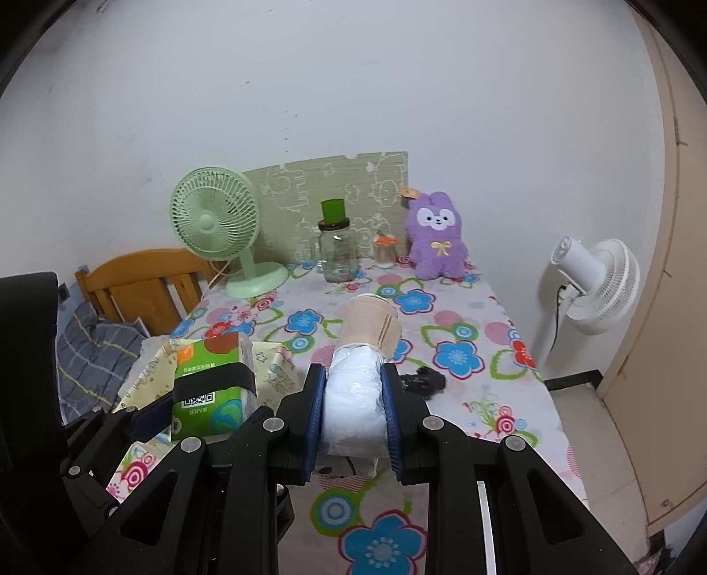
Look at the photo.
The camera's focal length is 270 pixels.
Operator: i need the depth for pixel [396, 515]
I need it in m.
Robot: Its depth is about 0.210 metres.
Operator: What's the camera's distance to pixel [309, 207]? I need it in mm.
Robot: I'd say 698 millimetres.
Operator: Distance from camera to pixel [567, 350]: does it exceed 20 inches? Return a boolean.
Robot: true
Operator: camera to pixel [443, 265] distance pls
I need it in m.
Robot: The depth is 0.586 metres.
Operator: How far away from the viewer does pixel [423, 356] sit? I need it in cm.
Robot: 40.4 centimetres or so.
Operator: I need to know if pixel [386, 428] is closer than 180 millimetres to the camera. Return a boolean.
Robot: true
